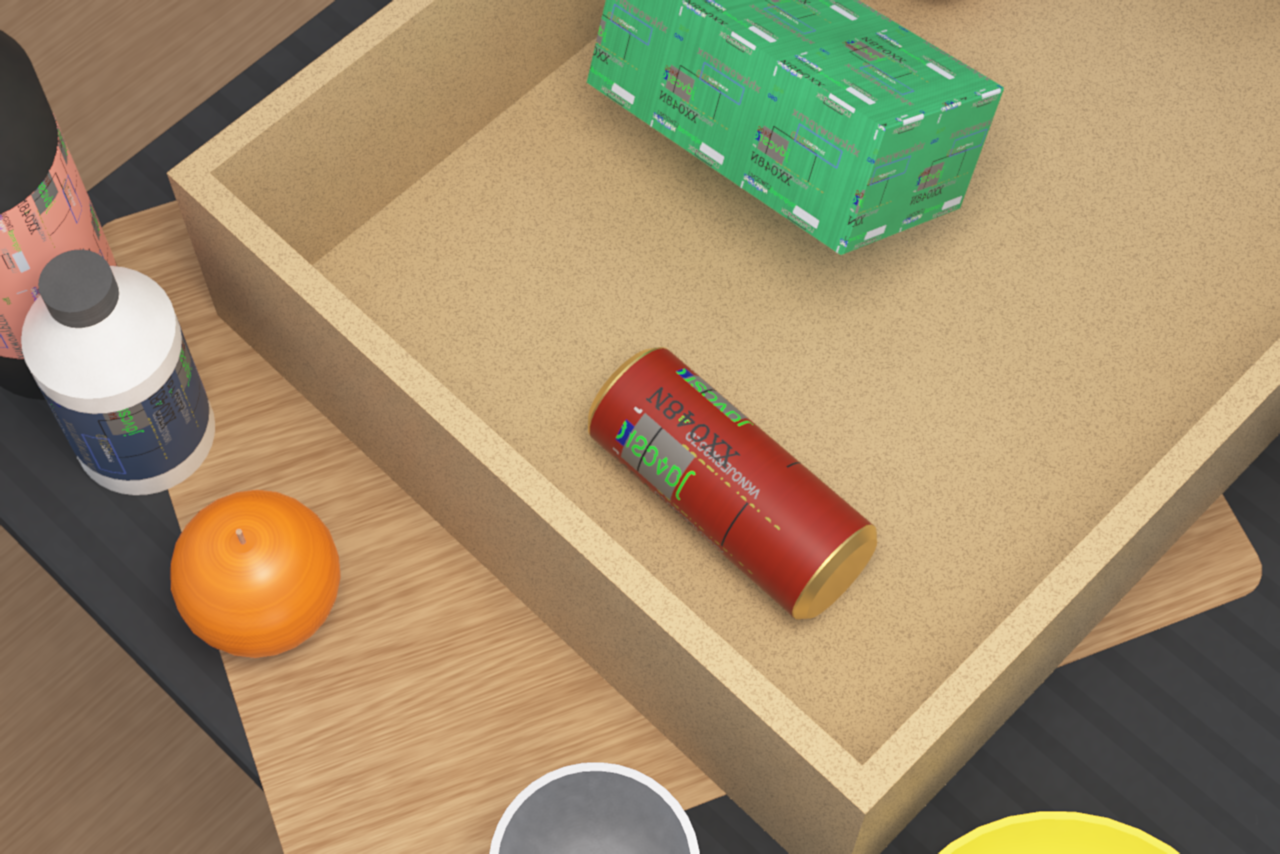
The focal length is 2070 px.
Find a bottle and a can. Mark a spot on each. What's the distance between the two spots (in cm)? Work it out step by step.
Bottle: at (117, 374), depth ≈ 86.3 cm
Can: at (731, 482), depth ≈ 89.2 cm
Gap across the image ≈ 26.1 cm
Depth gap = 89.2 - 86.3 = 2.9 cm
Distance = sqrt(gap across the image^2 + depth gap^2) = sqrt(26.1^2 + 2.9^2) = 26.3 cm
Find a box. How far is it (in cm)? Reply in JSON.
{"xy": [804, 106], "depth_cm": 88.3}
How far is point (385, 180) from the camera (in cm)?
100.1
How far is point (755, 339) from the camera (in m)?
0.984
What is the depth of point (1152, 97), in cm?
104.9
